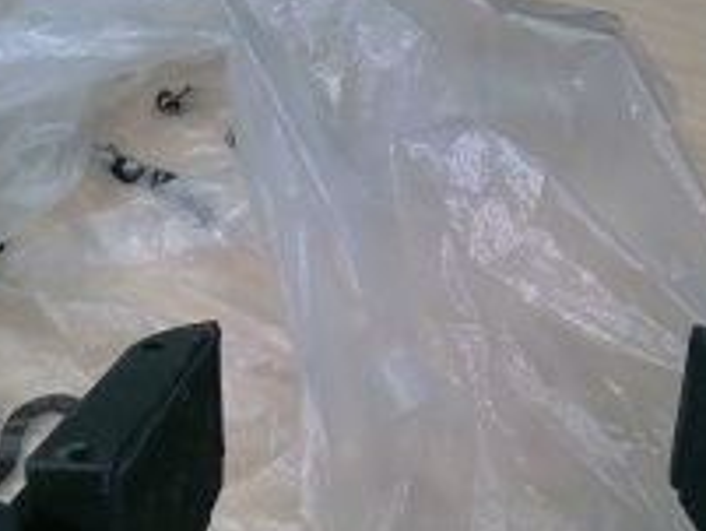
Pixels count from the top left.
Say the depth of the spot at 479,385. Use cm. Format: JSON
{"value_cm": 17.3}

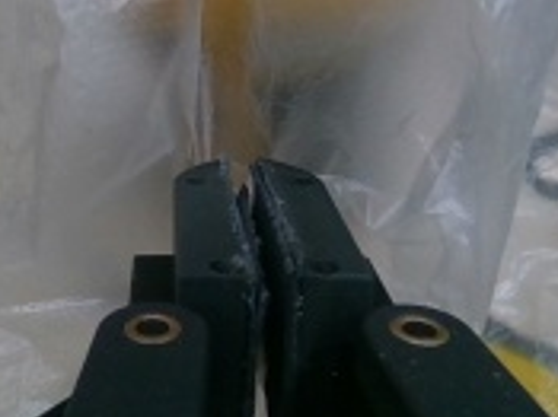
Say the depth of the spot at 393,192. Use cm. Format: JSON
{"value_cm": 13.7}

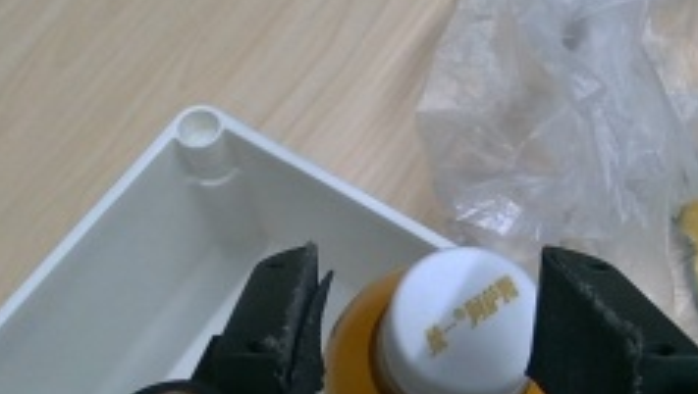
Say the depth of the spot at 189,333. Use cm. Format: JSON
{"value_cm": 28.7}

